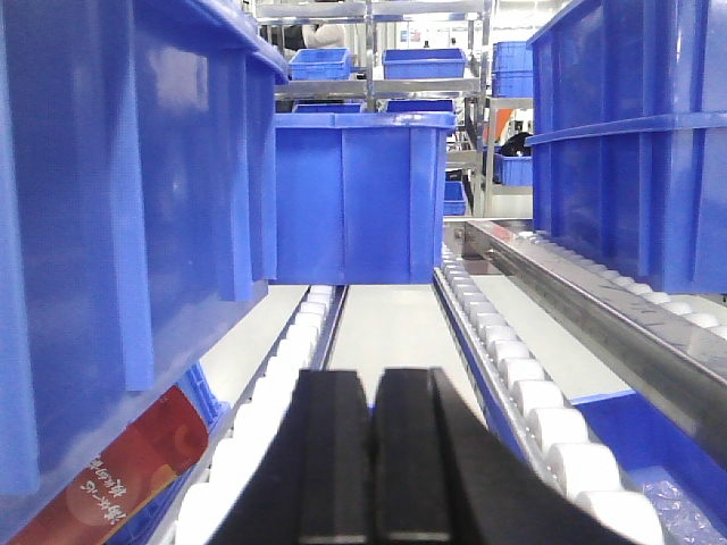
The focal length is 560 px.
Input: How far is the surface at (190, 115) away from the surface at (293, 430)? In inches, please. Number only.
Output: 9.0
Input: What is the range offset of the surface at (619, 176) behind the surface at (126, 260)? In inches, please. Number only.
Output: 16.7
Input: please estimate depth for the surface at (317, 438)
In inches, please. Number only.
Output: 3.4
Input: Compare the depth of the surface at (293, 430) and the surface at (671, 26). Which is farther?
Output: surface at (671, 26)
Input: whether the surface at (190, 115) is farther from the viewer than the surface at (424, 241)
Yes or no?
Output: No.
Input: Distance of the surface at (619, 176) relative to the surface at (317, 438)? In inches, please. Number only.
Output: 24.7
